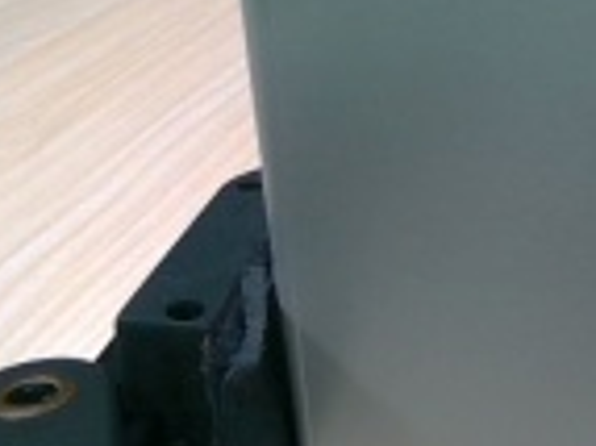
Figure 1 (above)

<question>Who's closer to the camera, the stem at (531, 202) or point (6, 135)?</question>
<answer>the stem at (531, 202)</answer>
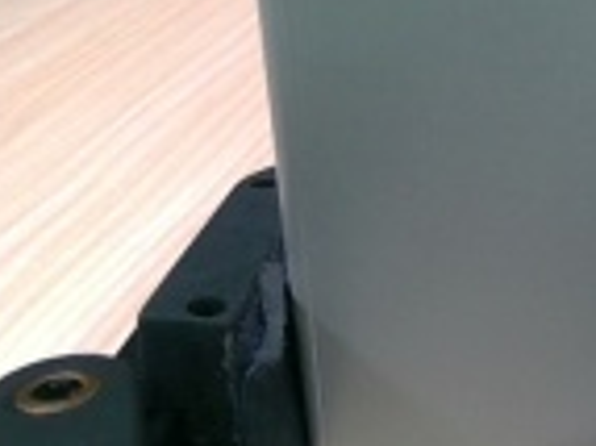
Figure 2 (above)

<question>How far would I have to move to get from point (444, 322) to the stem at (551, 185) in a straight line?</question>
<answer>1.8cm</answer>
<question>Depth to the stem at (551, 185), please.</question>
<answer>7.1cm</answer>
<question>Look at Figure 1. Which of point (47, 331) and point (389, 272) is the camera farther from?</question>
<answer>point (47, 331)</answer>
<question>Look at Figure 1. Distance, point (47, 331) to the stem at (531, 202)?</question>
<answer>30.4cm</answer>
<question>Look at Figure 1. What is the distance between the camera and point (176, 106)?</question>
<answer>46.3cm</answer>
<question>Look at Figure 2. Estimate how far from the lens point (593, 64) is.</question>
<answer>6.3cm</answer>
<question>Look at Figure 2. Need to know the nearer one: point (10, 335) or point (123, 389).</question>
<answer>point (123, 389)</answer>
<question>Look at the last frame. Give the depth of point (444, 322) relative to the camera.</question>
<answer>8.2cm</answer>
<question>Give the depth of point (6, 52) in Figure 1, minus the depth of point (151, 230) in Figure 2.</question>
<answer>12.3cm</answer>
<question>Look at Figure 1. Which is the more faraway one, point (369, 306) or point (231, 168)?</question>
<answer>point (231, 168)</answer>
